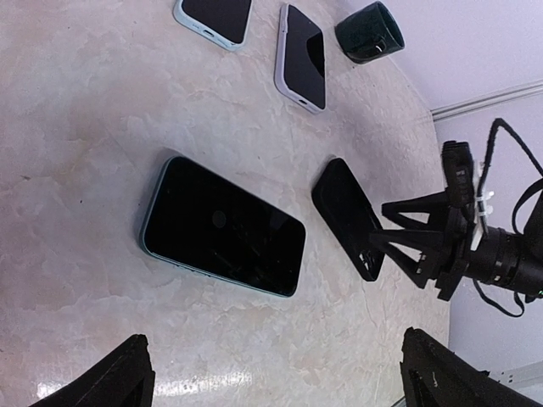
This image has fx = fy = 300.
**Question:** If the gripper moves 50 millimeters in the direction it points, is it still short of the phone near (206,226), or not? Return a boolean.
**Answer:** True

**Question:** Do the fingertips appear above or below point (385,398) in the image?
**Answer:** Above

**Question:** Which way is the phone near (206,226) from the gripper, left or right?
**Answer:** left

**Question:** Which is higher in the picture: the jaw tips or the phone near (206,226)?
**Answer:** The phone near (206,226)

